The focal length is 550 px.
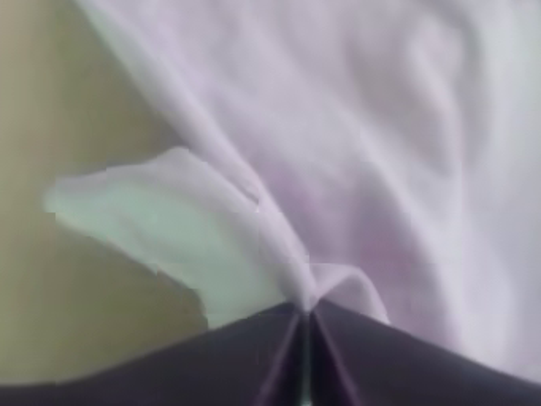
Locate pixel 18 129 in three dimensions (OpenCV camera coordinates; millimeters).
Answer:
(-100, -28, 197)

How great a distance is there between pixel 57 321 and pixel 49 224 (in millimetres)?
35

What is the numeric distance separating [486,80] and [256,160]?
0.375ft

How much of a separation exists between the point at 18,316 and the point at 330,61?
0.519 ft

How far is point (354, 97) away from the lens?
21.5 cm

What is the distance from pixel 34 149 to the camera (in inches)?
7.71

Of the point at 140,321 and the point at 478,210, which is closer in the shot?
the point at 140,321

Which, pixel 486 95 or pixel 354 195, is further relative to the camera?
pixel 486 95

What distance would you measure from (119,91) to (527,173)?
0.175 m

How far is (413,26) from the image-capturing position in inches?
8.98

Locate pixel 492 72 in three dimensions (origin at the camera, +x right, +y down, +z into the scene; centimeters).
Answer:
(10.1, -5.9, 22.9)

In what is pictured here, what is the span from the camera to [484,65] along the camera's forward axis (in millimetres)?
229

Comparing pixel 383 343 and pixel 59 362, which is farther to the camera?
pixel 59 362

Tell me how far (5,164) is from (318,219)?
12.0 centimetres

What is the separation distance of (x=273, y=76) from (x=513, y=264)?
0.404 ft

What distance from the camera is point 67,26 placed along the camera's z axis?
214 millimetres

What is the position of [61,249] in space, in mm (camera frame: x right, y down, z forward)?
(-75, 17, 186)

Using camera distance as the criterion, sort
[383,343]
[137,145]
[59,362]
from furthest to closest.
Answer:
[137,145], [59,362], [383,343]

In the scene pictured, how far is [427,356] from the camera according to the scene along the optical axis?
0.067m

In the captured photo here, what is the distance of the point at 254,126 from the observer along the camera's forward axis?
0.193 metres

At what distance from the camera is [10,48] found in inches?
8.16

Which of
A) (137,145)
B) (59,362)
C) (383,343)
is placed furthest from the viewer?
(137,145)

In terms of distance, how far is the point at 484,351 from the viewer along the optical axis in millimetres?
176
